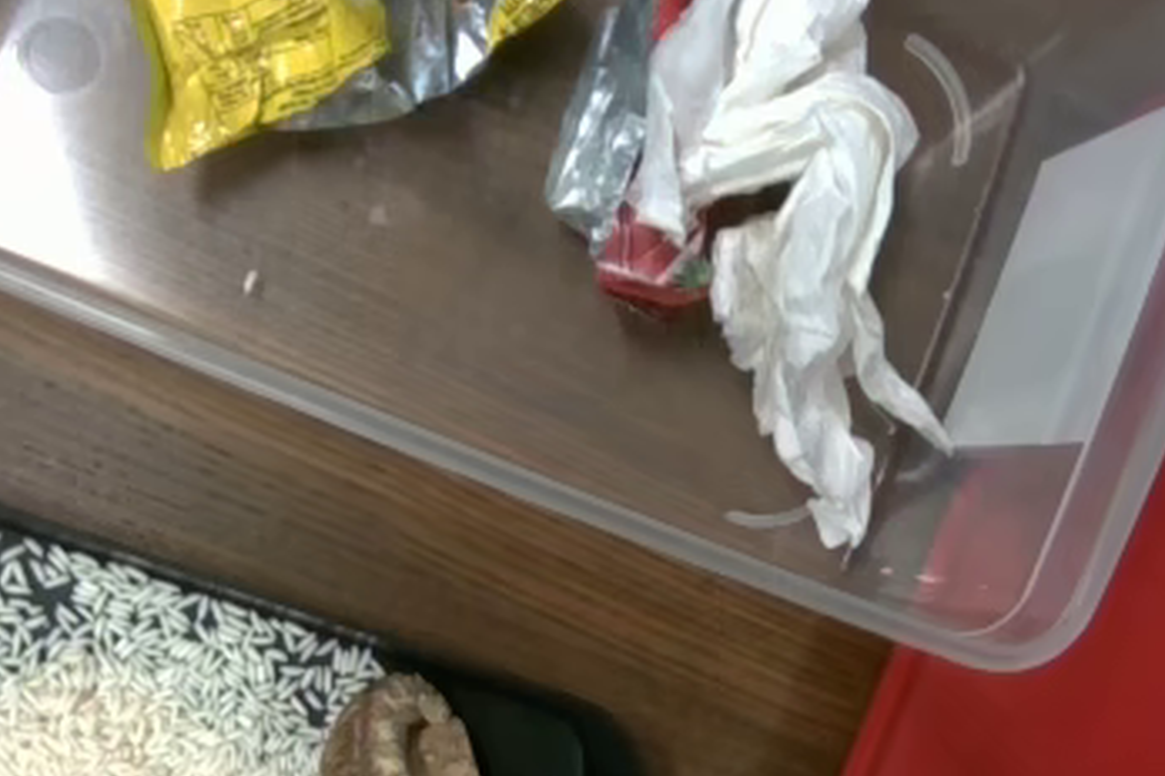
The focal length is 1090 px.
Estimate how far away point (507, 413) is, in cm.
28.6
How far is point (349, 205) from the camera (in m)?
0.280
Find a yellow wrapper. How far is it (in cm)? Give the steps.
Location: (259, 28)
Opposite edges: (152, 53), (382, 11)
Apparent size = sqrt((382 - 152)^2 + (53 - 11)^2) = 234 px
Real size: about 5.4 cm
Depth = focal length * real size / apparent size = 1090 * 5.4 / 234 = 25.2 cm
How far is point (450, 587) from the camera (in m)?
0.284
